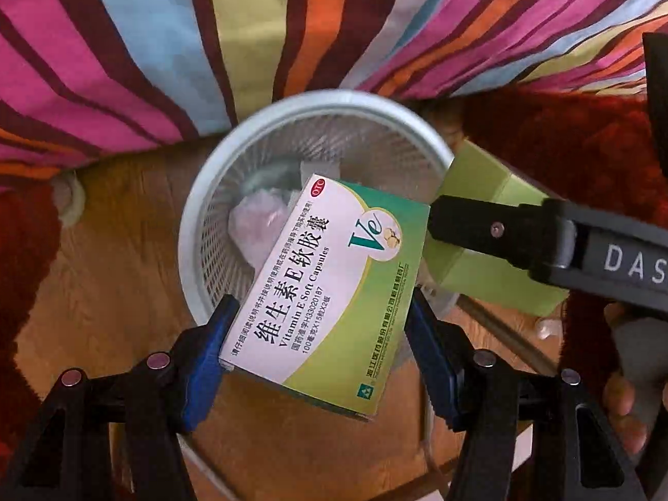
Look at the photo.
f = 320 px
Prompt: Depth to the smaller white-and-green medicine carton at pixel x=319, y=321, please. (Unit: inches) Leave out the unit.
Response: 3.7

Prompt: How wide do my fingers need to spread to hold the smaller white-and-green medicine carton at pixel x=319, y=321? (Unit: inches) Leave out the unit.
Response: 2.0

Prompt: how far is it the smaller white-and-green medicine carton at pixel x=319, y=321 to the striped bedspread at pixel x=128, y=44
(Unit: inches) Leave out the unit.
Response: 4.9

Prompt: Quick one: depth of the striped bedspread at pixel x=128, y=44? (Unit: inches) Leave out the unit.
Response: 3.6

